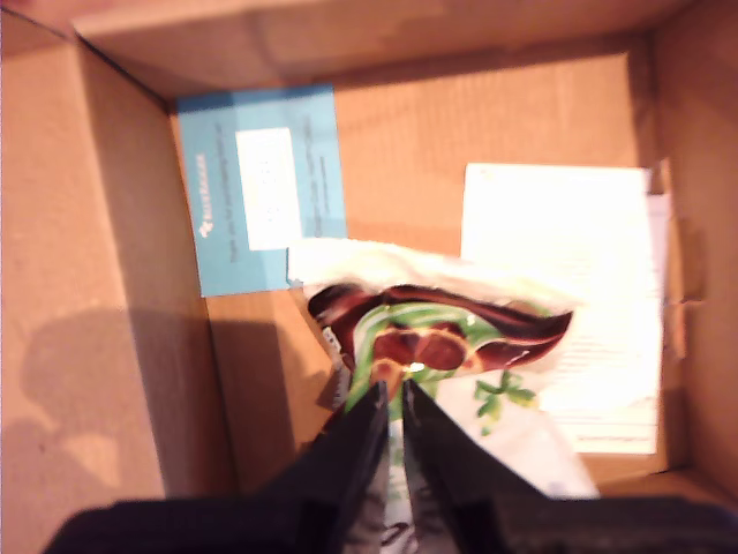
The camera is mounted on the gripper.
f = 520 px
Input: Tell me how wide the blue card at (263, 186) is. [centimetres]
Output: 6.3 centimetres
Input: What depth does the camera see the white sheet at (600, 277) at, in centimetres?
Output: 22.6 centimetres
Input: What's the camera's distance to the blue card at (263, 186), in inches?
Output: 8.5 inches
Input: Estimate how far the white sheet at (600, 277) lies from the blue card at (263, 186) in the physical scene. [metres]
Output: 0.149 metres
